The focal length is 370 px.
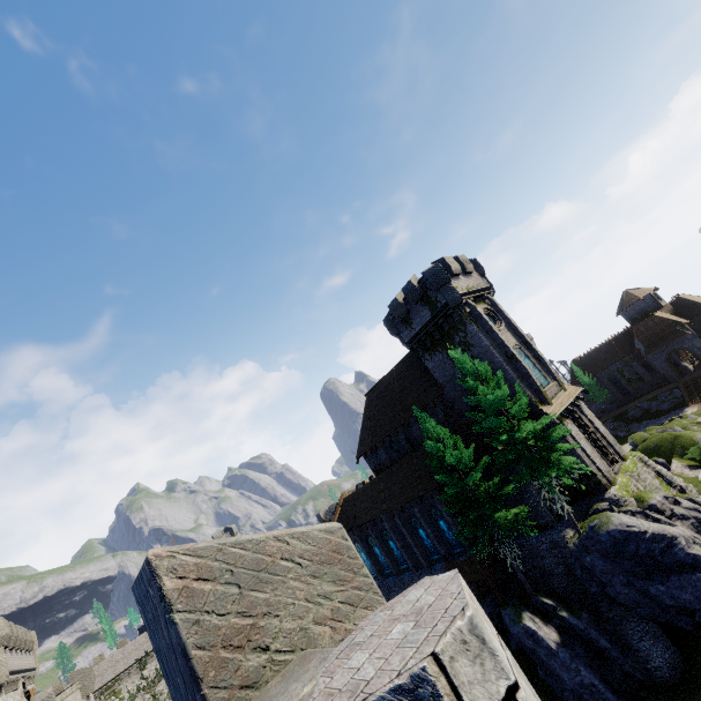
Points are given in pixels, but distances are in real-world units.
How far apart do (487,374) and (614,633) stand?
1645 centimetres

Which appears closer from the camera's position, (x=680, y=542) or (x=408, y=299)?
(x=680, y=542)

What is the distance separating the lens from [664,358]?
51287mm

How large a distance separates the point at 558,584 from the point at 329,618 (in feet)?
96.3

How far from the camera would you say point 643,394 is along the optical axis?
55.6 meters

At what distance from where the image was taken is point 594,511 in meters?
22.0

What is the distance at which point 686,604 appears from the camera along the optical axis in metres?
18.6

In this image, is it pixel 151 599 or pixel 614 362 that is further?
pixel 614 362

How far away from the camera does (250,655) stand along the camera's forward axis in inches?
85.0

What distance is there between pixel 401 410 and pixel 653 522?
2003cm

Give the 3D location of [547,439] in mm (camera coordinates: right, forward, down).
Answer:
(11282, 20930, 5096)

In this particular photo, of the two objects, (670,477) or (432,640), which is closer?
(432,640)

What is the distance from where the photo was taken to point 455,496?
24838 mm

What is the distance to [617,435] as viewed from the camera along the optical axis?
51.8m

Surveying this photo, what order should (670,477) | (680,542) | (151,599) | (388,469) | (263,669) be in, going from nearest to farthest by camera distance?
(263,669) < (151,599) < (680,542) < (670,477) < (388,469)

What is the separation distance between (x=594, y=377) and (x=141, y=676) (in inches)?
3216

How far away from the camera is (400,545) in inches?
1401

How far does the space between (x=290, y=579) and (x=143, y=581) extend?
954 mm

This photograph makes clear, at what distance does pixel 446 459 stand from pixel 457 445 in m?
1.21

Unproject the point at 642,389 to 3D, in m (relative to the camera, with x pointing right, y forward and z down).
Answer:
(45.04, 56.26, 6.11)

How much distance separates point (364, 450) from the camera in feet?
134

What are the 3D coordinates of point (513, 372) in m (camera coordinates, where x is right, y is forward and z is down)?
(12.24, 27.56, 1.68)

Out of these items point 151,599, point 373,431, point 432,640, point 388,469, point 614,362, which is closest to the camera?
point 432,640
